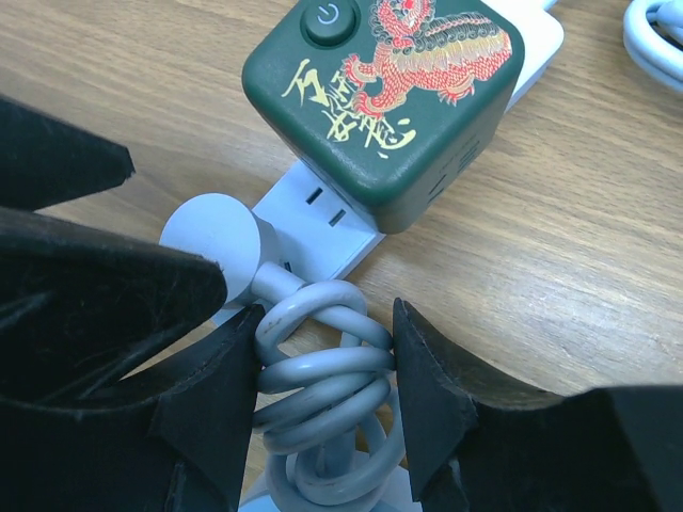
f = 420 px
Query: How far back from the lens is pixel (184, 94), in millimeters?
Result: Approx. 214mm
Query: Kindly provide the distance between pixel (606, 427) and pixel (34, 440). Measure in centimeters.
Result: Approx. 5.5cm
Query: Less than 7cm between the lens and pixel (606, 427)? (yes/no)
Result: Yes
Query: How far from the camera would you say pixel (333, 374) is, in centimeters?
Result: Approx. 12.5cm
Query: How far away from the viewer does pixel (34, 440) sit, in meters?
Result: Approx. 0.044m
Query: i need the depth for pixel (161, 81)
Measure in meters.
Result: Approx. 0.218m
